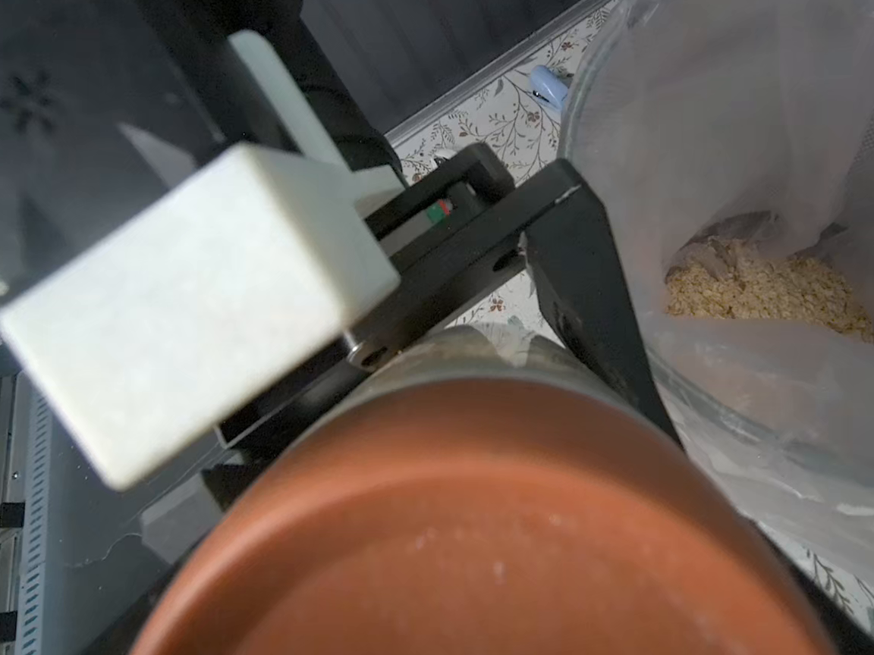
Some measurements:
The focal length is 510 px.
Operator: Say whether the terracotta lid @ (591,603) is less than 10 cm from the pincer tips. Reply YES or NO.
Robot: YES.
